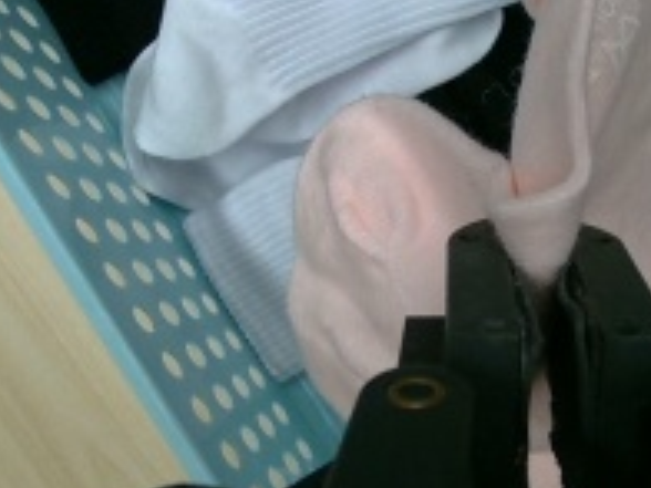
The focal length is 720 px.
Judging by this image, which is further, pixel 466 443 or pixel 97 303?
pixel 97 303

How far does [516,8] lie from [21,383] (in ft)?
0.751

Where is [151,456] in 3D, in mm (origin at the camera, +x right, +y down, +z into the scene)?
(-63, 80, 288)

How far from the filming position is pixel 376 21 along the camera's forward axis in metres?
0.233

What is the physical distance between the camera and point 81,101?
0.270m

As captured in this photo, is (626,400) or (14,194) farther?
(14,194)

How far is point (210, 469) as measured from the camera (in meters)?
0.197

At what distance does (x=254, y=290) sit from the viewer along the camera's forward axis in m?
0.265

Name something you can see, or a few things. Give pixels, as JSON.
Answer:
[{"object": "pink sock", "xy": [596, 87]}]

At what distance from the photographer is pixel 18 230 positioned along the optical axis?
0.980ft

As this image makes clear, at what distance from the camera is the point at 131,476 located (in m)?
0.289

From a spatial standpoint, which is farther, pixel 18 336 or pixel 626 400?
pixel 18 336

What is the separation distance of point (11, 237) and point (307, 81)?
5.28 inches

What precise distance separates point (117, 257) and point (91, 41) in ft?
0.324

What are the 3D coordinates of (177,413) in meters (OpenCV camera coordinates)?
(-0.038, 0.045, 0.201)

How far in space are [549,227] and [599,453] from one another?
29 mm

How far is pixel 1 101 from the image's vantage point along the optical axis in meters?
0.222

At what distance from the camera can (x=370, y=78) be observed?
0.247m
